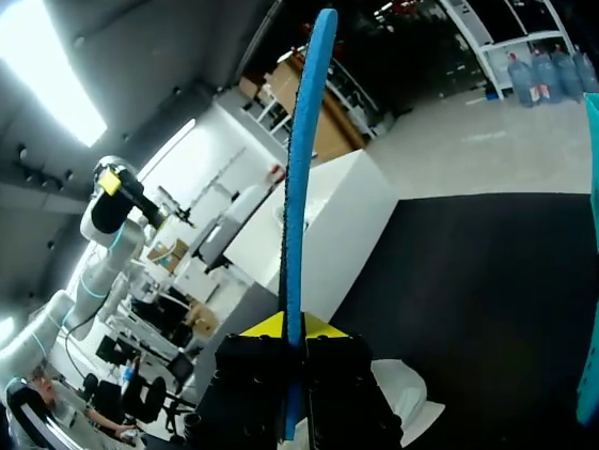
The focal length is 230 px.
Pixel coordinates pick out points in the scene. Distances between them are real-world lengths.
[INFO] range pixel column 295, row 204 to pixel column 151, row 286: 4.72m
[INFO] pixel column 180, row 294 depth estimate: 3.84m
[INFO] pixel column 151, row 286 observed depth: 3.61m
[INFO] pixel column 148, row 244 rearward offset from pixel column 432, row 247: 1.65m
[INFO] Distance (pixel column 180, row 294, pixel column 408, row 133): 4.65m
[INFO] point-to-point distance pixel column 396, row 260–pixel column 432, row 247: 0.07m
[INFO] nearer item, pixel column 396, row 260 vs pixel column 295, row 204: Pixel column 295, row 204
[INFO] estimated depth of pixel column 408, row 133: 2.40m
